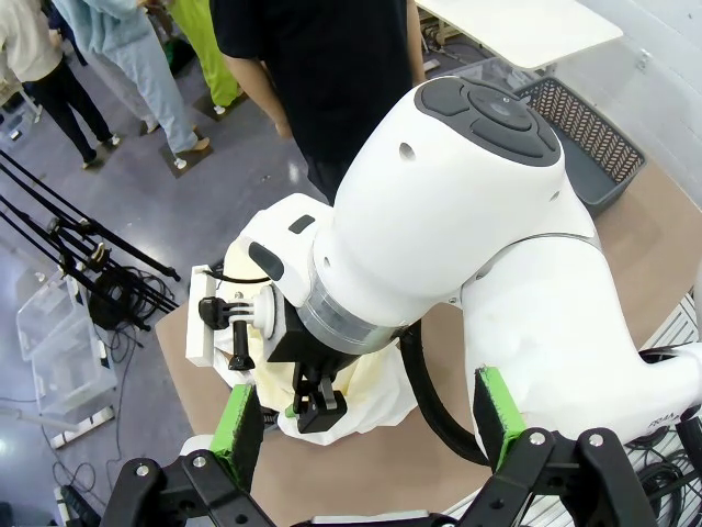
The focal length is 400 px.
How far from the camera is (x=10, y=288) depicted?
2.08 m

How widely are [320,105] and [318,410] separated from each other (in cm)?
72.6

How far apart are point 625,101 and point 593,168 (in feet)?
4.63

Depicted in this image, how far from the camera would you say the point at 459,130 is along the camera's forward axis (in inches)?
5.64

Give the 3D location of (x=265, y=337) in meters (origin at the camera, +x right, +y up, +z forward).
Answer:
(-0.061, -0.054, 0.286)

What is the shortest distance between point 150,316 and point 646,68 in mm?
2752

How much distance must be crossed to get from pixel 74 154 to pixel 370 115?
2.87m

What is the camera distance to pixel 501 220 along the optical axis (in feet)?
0.53

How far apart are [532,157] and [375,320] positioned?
0.12 m

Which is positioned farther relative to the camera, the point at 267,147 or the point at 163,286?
the point at 267,147

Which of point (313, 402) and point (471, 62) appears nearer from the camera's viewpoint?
point (313, 402)

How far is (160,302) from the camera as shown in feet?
4.99

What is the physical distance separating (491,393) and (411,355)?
0.606ft

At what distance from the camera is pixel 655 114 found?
1466 mm

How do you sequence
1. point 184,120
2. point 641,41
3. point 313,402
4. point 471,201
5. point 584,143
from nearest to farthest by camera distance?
point 471,201 → point 313,402 → point 584,143 → point 641,41 → point 184,120

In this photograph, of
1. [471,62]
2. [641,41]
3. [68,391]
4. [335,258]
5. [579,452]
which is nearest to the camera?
[579,452]

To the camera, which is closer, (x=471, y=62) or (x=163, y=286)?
(x=163, y=286)

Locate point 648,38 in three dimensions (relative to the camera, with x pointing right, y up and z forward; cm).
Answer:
(139.2, 104.4, 123.0)

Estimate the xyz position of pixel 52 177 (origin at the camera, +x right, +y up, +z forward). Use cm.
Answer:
(-240.0, 70.4, 252.2)

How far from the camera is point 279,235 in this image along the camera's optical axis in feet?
0.85

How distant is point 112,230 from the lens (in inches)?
83.51

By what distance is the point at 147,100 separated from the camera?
175.5 centimetres

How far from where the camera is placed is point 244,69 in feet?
2.55
